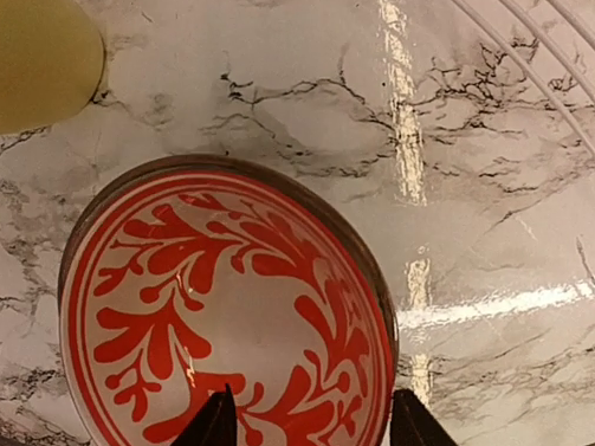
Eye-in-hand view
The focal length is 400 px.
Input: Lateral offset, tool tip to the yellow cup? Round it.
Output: Left: 11 centimetres
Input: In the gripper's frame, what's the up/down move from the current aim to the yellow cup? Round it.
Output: Up: 9 centimetres
